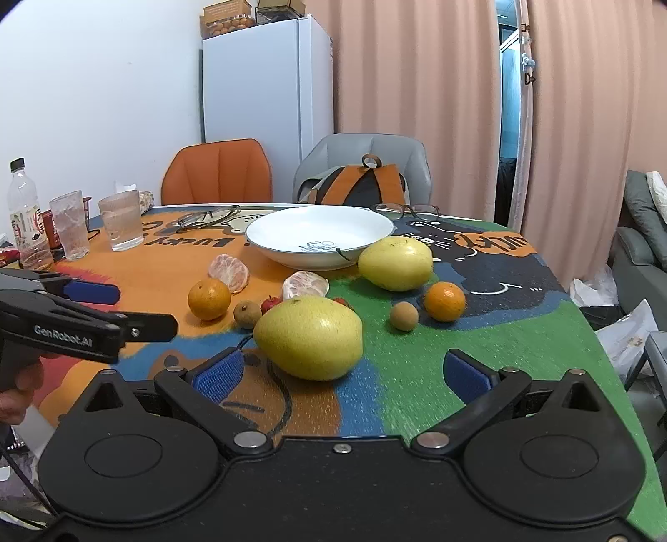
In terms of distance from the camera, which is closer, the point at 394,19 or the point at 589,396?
the point at 589,396

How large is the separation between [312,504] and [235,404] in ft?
0.600

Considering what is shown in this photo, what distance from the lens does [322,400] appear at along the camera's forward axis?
207 mm

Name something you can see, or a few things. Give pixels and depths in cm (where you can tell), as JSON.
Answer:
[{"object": "white plate", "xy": [318, 232], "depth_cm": 48.6}, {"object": "table", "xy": [480, 355]}]

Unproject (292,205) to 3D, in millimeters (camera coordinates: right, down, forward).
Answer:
(-114, -158, 690)

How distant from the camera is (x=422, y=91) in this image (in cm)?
139.4

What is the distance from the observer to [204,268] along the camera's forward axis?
0.399 m

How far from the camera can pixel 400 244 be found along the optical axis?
1.037ft

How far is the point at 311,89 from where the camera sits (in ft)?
3.639

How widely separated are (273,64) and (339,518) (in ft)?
4.647

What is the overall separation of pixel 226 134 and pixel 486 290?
131.2 cm

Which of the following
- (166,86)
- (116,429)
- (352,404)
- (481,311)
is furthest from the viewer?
(166,86)

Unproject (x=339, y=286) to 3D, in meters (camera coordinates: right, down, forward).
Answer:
(-0.004, 0.013, 0.354)

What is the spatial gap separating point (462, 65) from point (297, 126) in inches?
37.51

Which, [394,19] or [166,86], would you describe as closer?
[166,86]

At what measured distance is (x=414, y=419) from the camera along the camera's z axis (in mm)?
190

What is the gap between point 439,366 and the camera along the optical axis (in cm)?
23.5

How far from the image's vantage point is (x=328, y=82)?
1.363 meters
